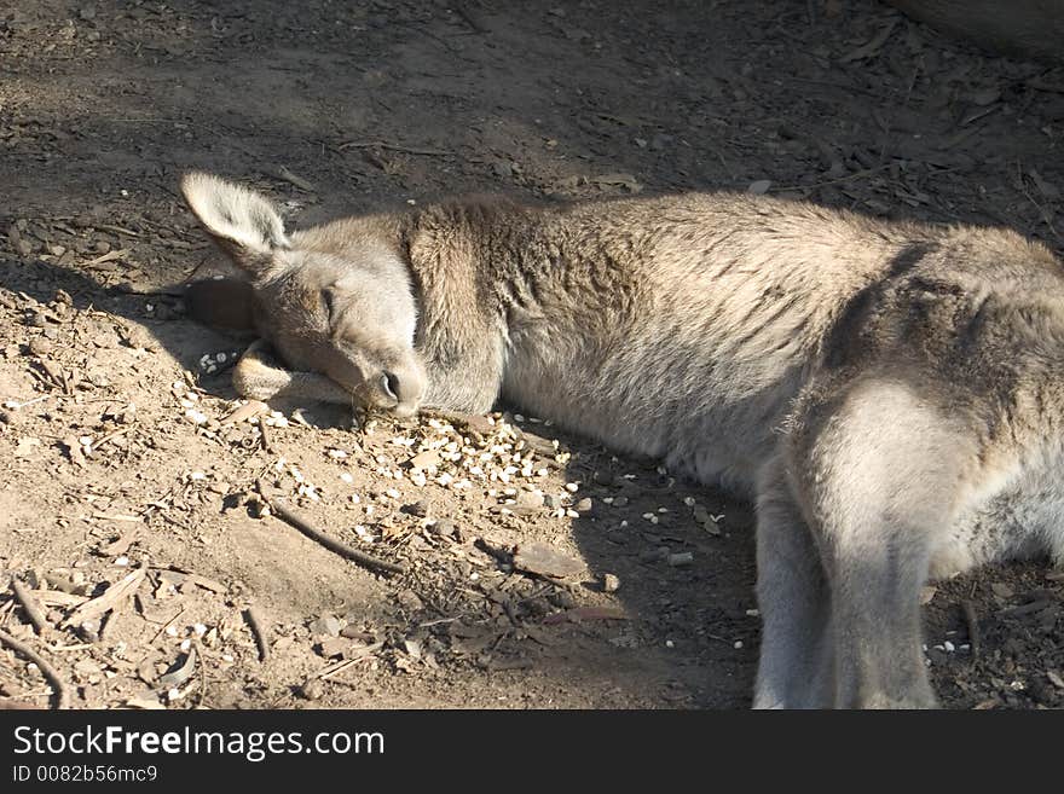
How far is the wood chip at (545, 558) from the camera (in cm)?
479.3
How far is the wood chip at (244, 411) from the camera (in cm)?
531.2
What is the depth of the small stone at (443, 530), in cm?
488.7
